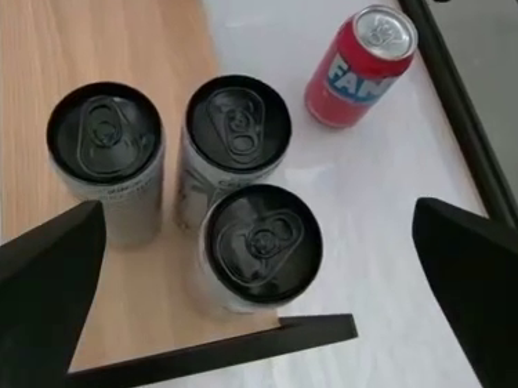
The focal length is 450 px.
Prompt: If I'm looking into the lens and want the red Fanta can seen at (370, 54) moved next to the black-topped can seen at (105, 141), do I move it to my right or left?
Response: right

Prompt: Sliding the red Fanta can seen at (370, 54) away from the black-topped can seen at (105, 141)? Push it right or left, as the camera sees it?
Response: right

